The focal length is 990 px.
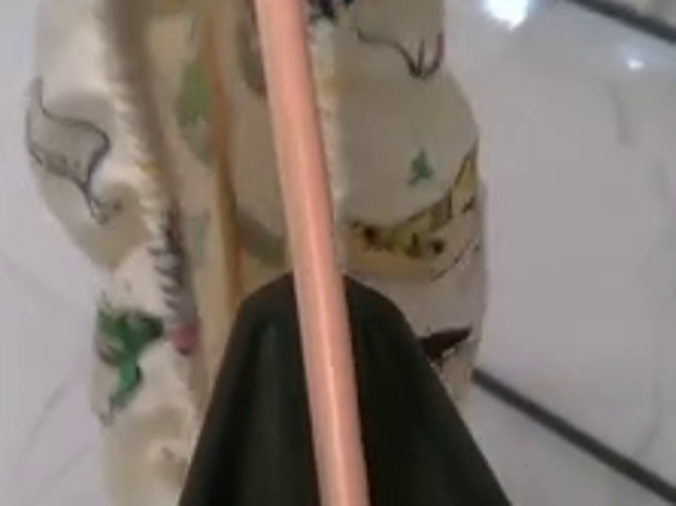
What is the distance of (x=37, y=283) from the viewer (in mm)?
1369

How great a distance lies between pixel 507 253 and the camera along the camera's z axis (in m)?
1.359

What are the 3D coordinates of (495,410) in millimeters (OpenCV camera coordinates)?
(186, 193, 1211)

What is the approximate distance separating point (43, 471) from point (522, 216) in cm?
72.8

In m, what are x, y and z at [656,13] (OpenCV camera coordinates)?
(0.470, -0.356, 1.568)

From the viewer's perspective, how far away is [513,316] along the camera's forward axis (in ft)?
4.261

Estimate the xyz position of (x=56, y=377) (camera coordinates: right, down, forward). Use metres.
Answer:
(-0.378, 0.166, 1.273)

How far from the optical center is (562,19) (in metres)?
1.625

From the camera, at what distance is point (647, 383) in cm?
123.0

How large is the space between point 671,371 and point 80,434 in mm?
736

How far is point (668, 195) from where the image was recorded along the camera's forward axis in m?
1.405

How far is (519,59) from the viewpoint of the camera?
1.586 metres

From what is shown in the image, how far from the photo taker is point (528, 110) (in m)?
1.517

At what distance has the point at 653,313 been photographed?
1.292 m
